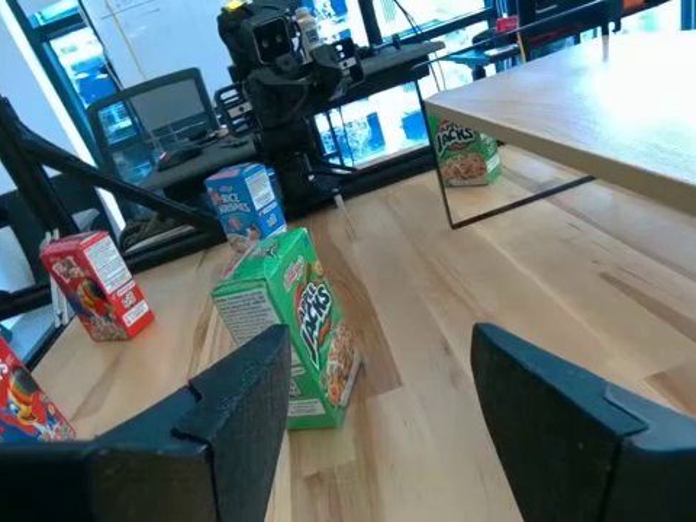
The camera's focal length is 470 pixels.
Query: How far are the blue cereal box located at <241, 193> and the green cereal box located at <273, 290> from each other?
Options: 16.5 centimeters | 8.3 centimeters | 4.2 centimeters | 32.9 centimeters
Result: 32.9 centimeters
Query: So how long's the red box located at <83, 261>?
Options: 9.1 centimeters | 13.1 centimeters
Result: 13.1 centimeters
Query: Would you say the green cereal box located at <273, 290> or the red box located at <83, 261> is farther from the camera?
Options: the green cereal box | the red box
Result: the red box
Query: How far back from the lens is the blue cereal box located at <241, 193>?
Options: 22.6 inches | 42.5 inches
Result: 22.6 inches
